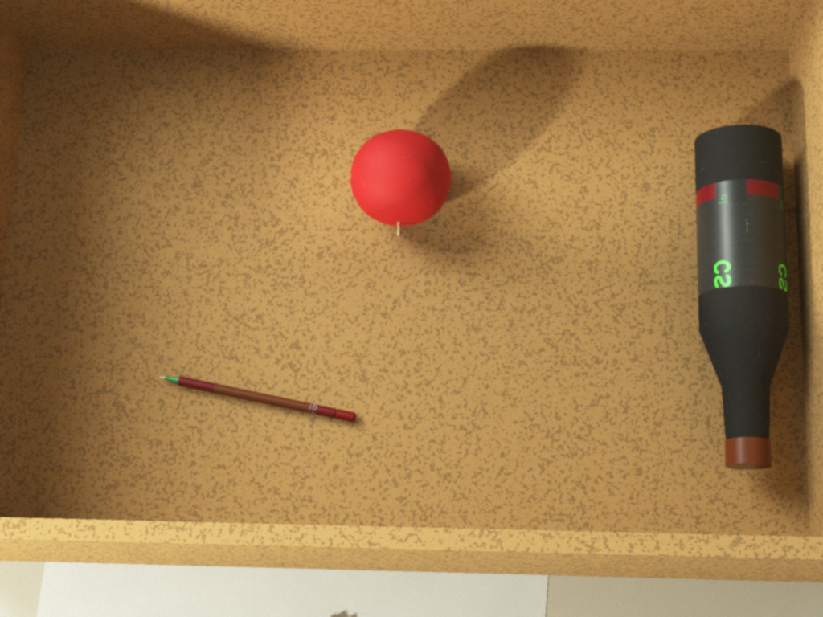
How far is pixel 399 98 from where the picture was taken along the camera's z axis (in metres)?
1.03

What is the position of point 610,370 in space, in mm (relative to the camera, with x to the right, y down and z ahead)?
(139, 44, 967)

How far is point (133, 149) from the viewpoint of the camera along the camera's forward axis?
1.03 meters

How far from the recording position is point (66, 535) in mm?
794

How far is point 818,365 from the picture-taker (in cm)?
91.1

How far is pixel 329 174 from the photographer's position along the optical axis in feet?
3.35

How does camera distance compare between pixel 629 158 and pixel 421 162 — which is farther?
pixel 629 158

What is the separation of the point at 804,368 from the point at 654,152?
19.0 centimetres

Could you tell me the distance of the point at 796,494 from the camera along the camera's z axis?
93.7 centimetres

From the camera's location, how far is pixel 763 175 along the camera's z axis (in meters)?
0.94

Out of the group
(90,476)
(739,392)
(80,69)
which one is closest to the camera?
(739,392)

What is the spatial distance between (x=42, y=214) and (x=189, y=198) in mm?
110

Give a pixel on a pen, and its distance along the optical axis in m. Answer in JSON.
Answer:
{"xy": [263, 398], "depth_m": 0.971}

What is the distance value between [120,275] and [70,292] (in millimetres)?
39

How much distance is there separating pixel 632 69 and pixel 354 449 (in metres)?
0.35

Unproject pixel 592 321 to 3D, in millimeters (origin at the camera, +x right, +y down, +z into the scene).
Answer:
(128, 9, 977)

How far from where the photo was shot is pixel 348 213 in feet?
3.32

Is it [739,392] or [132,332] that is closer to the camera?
[739,392]
